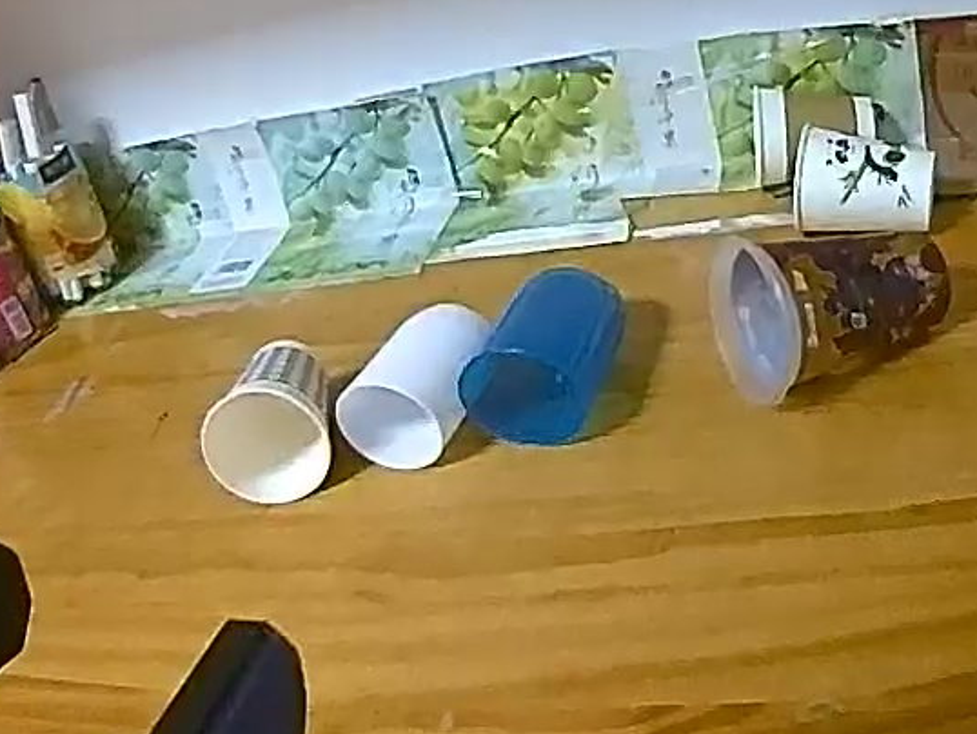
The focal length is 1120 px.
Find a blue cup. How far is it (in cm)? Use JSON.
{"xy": [534, 375], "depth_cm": 57.6}
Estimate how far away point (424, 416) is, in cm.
57.5
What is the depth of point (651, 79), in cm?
79.6
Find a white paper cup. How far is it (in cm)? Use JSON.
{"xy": [404, 409], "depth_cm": 58.2}
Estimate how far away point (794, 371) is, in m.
0.548
